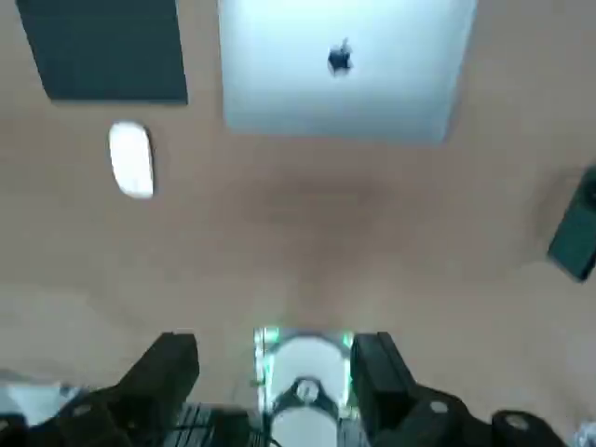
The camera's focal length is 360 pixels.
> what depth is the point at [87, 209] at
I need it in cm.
60.8
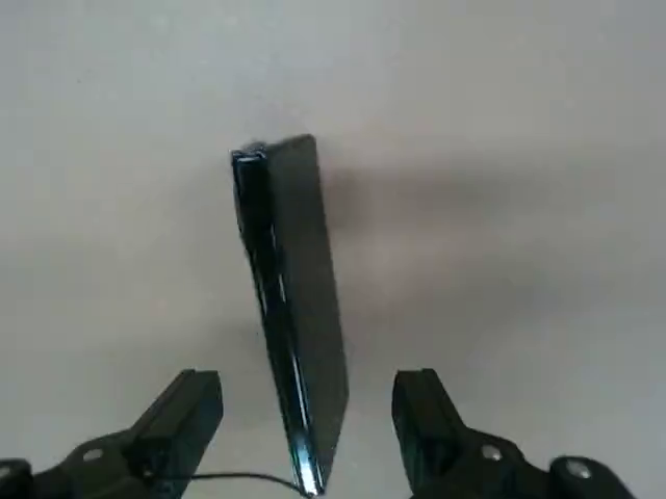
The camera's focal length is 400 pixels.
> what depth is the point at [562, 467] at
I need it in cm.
8.6
